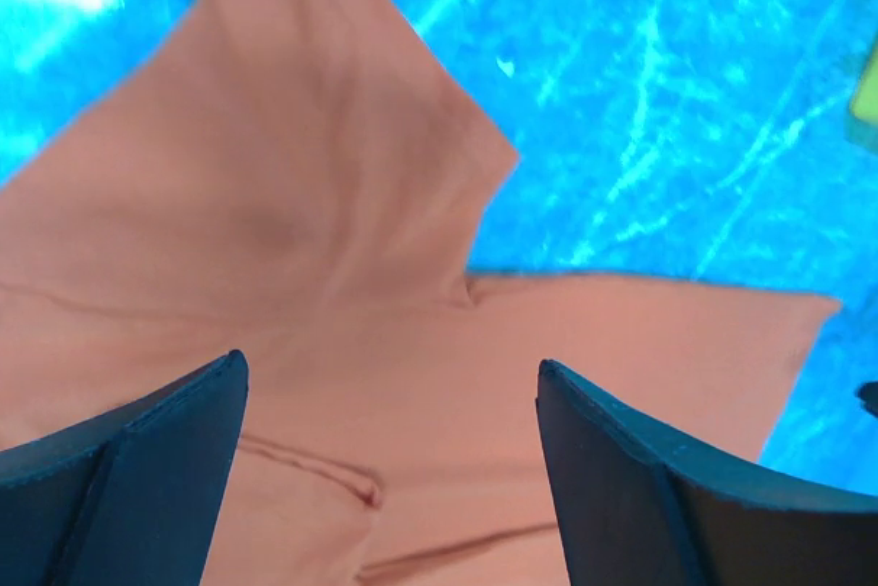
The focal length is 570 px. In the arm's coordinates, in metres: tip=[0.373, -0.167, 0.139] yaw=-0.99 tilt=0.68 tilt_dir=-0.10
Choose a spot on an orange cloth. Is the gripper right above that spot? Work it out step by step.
Orange cloth: at (274, 196)
Going straight down, the gripper lands at: (274, 250)
Error right in the image ≈ 0.001 m
Error up in the image ≈ 0.024 m
Image right, in the arm's axes = (cos(yaw), sin(yaw)) = (cos(-0.99), sin(-0.99)) = (0.549, -0.836)
Image up, in the arm's axes = (-sin(yaw), cos(yaw)) = (0.836, 0.549)
Move = error right × image right + error up × image up = 0.001 × (0.549, -0.836) + 0.024 × (0.836, 0.549) = (0.021, 0.012) m
Goal = tip + move = (0.373, -0.167) + (0.021, 0.012) = (0.394, -0.155) m
Length of the move = √(0.021² + 0.012²) = 0.024 m
Lined up (within 0.02 m)? 0.024 ≥ 0.02, so no
